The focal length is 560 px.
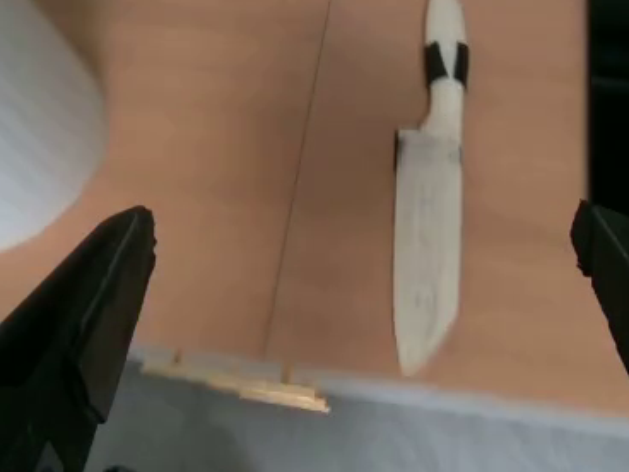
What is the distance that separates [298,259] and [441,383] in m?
0.13

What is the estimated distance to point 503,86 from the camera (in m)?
0.43

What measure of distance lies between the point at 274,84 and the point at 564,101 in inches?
8.94

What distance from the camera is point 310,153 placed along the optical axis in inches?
16.55

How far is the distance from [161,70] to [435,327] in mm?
290

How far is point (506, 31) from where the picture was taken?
0.45 m

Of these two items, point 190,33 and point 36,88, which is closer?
point 36,88

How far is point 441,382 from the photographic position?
361mm

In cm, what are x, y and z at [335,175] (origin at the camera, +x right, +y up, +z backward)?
(1.6, 4.5, -41.3)

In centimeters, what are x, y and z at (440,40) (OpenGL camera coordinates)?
(9.8, 15.3, -43.5)

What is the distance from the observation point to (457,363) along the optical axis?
363 mm

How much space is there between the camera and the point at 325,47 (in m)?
0.46

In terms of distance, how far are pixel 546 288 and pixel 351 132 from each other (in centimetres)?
17.9

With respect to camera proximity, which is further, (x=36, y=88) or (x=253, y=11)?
(x=253, y=11)

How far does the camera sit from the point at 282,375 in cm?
36.5

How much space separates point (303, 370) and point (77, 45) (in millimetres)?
321

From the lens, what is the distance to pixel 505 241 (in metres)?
0.39

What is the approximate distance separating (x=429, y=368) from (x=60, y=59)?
0.31 metres

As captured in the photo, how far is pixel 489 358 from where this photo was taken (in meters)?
0.36

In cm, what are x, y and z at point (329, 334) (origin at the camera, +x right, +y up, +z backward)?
(1.0, -6.5, -37.2)
